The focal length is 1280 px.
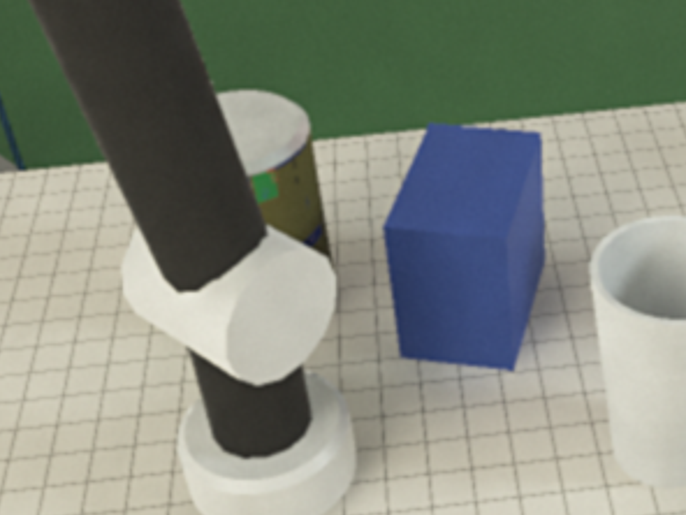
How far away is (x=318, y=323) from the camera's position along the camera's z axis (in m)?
0.527

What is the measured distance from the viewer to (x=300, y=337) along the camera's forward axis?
522 mm

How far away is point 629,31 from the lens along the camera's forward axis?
8.575 ft

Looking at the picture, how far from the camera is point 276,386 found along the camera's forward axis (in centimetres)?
53.9

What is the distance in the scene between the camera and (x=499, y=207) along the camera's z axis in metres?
0.596

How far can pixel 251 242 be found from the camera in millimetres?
494
